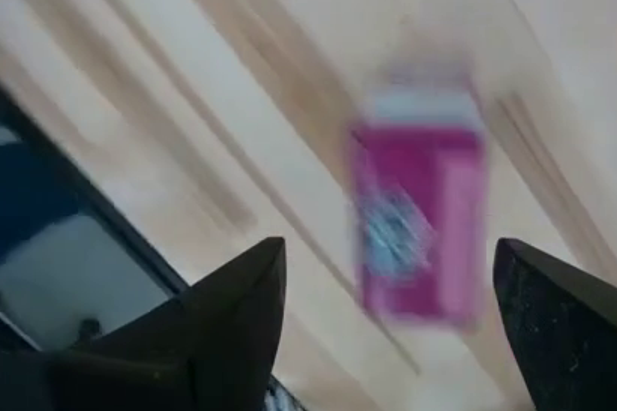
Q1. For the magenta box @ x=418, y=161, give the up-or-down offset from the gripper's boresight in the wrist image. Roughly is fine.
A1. Up: 7 millimeters.

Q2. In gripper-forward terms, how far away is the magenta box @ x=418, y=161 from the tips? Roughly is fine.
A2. Approximately 46 millimeters.

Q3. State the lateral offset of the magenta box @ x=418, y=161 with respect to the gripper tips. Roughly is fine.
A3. Right: 11 millimeters.

